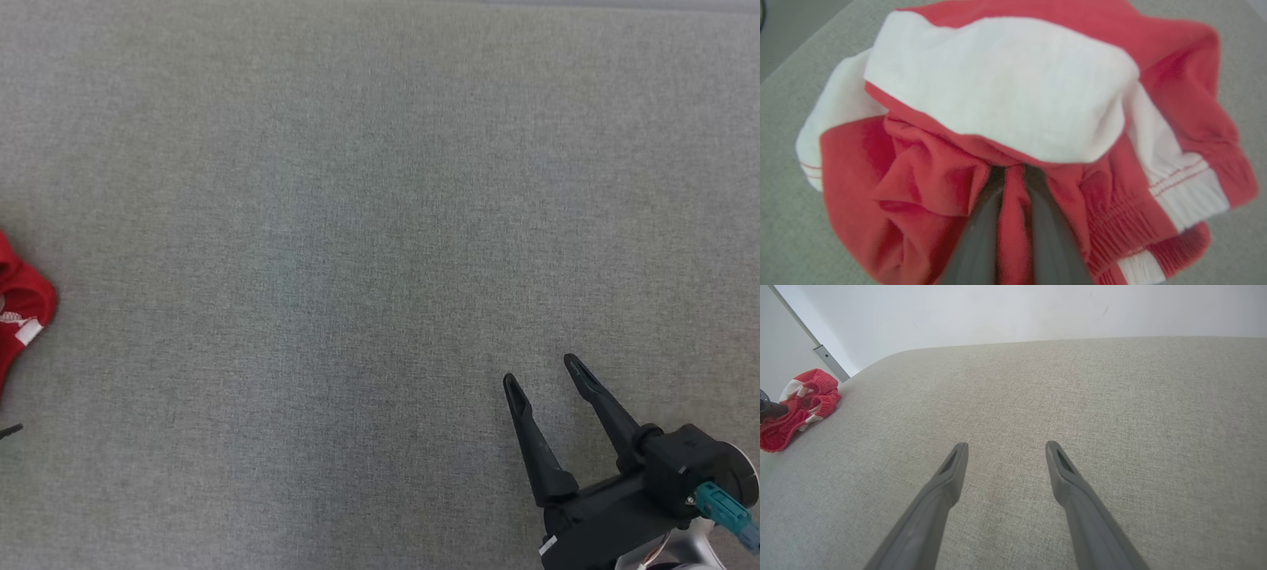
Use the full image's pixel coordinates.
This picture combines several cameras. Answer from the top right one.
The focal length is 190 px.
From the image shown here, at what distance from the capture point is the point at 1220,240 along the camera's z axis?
0.402 feet

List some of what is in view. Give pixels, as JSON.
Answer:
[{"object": "white panel", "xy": [998, 87]}]
